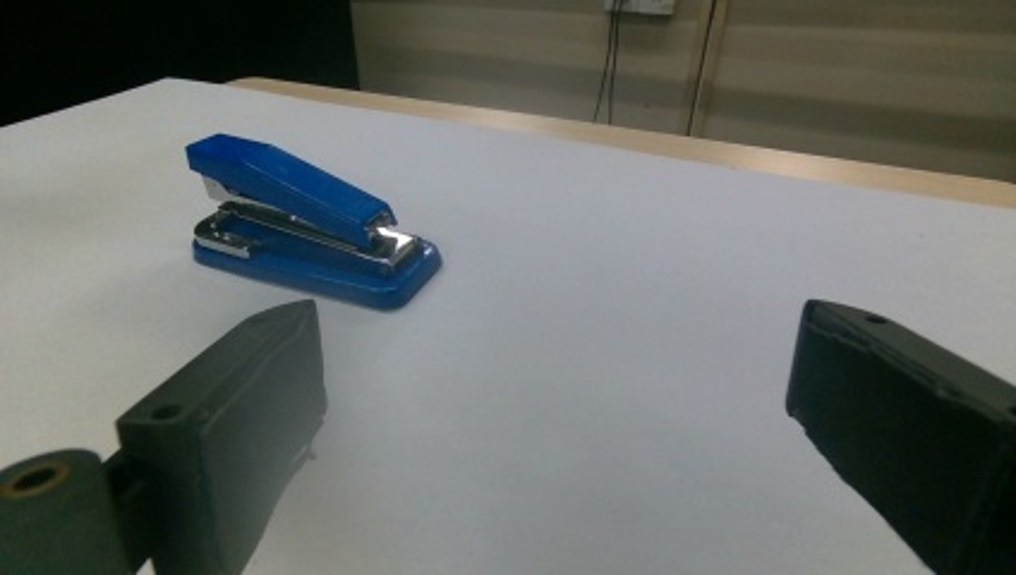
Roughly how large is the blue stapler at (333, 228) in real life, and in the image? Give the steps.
Physical size ≈ 12.6 cm
Edges: (216, 200), (440, 255)
Apparent size = √((440 - 216)² + (255 - 200)²) = 231 px
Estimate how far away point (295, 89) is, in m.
0.60
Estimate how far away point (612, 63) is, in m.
1.38
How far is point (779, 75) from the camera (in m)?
1.26
